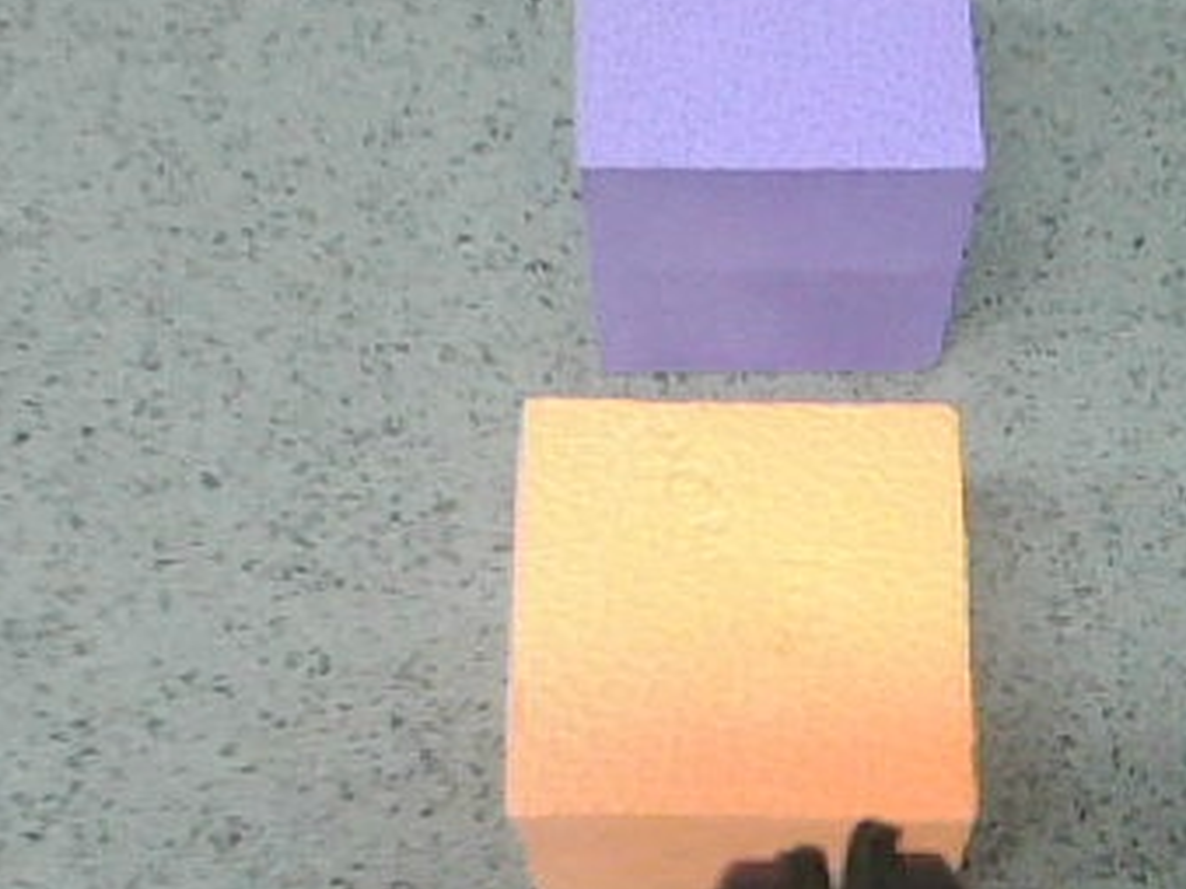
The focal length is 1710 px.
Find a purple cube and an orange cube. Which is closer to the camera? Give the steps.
Purple cube: at (778, 99), depth ≈ 25.8 cm
Orange cube: at (743, 656), depth ≈ 22.0 cm
Depths: 22.0 < 25.8
Answer: orange cube
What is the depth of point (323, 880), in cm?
26.6
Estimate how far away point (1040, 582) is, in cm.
29.4
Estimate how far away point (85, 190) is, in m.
0.31
